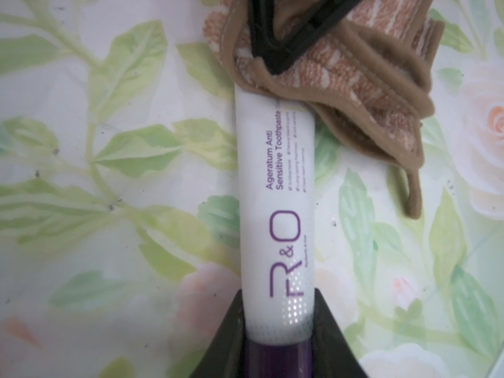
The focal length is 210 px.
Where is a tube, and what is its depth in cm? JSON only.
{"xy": [275, 123], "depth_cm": 9.4}
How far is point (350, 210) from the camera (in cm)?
11.3
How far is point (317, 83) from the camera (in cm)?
9.1
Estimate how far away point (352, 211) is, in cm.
11.3
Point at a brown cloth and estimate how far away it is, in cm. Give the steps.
Pixel: (361, 76)
Edge pixels: (242, 87), (433, 110)
Apparent size = √((433 - 242)² + (110 - 87)²) = 192 px
True size ≈ 8.7 cm
Depth = focal length · true size / apparent size = 210 · 8.7 / 192 = 9.5 cm
